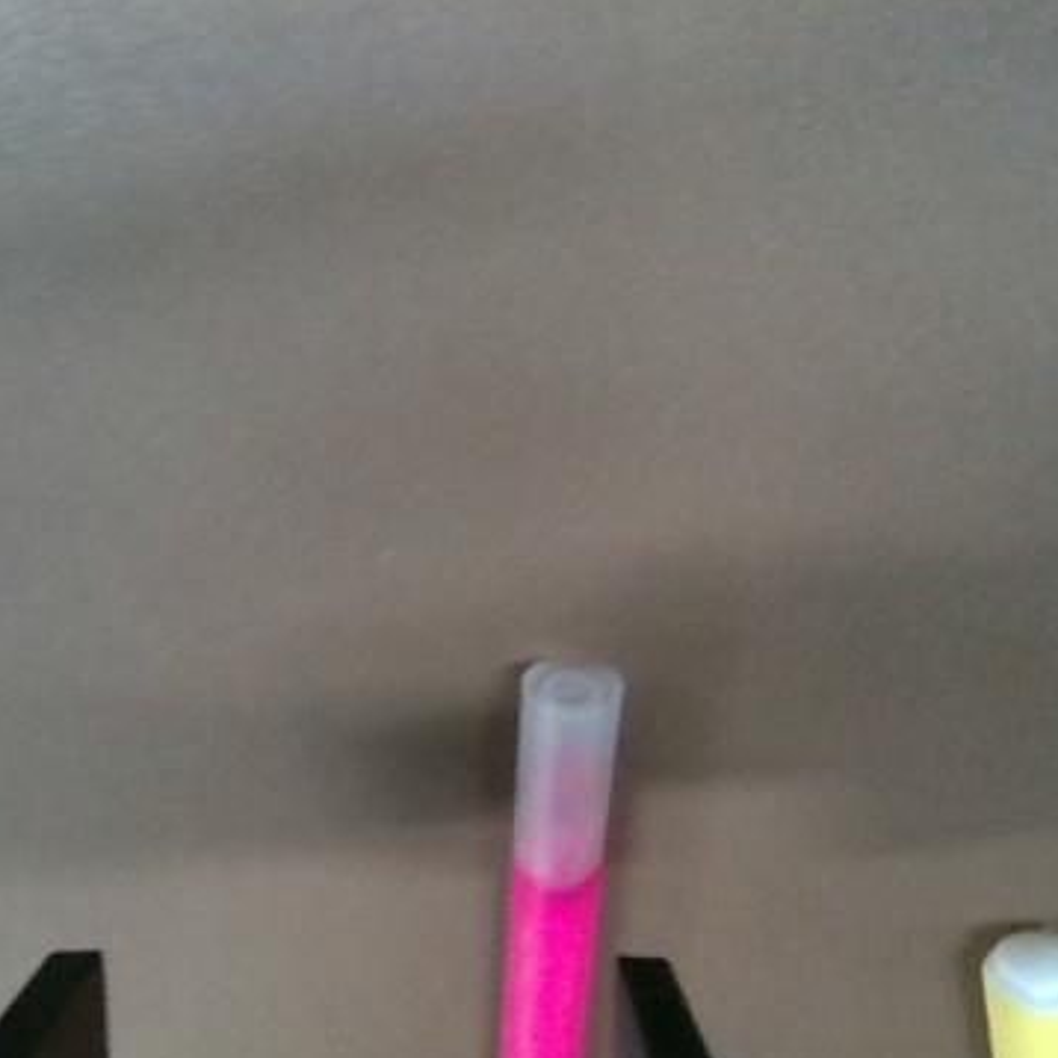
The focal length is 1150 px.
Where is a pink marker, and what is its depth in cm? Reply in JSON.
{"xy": [551, 961], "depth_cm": 20.6}
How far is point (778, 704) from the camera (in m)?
0.183
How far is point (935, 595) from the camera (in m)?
0.169
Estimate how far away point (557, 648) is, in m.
0.183
